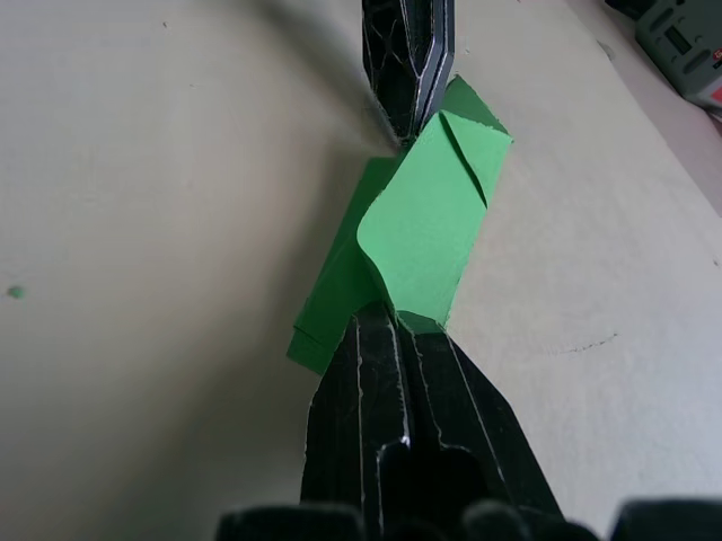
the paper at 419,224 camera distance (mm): 120
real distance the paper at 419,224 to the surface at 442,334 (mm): 44
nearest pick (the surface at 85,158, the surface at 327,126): surface at 85,158
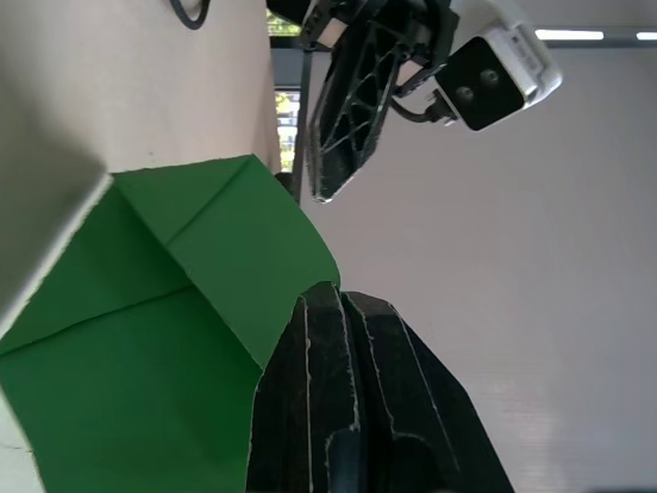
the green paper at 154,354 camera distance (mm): 133
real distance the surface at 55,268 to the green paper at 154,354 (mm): 40
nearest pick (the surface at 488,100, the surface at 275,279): surface at 275,279
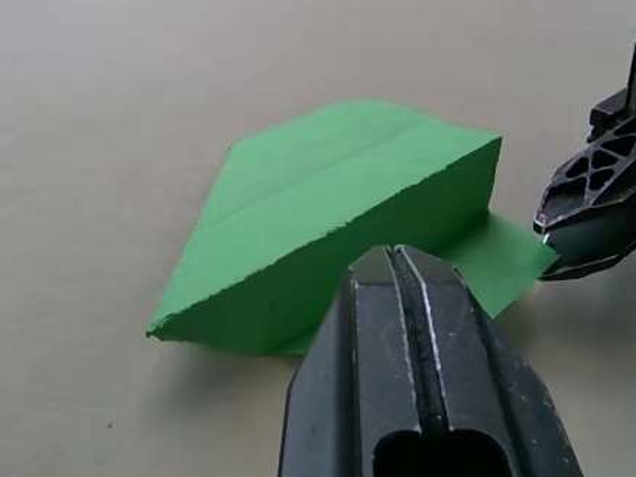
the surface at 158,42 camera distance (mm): 236
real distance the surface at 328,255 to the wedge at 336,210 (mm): 16
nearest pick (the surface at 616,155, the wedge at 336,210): wedge at 336,210
